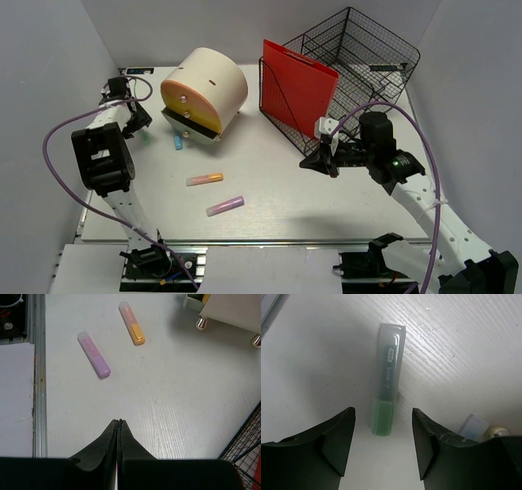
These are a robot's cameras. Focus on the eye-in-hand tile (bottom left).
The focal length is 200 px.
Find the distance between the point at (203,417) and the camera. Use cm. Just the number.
37.7
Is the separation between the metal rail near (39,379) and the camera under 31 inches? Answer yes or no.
yes
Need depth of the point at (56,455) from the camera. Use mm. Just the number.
341
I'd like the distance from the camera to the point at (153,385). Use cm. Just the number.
40.1
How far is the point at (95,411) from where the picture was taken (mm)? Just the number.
375
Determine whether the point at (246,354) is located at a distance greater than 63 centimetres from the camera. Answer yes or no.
no
